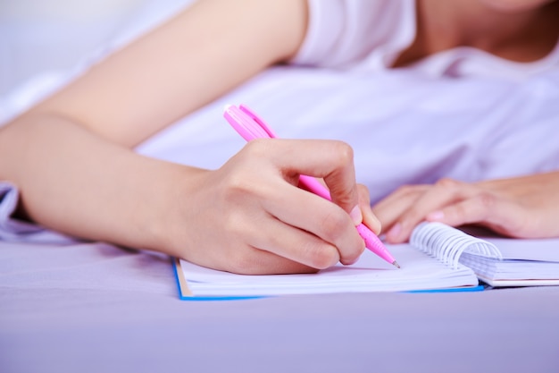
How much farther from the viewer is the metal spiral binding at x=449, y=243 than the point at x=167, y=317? 9.7cm
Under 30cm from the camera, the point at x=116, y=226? No
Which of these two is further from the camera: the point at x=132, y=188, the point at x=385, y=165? The point at x=385, y=165
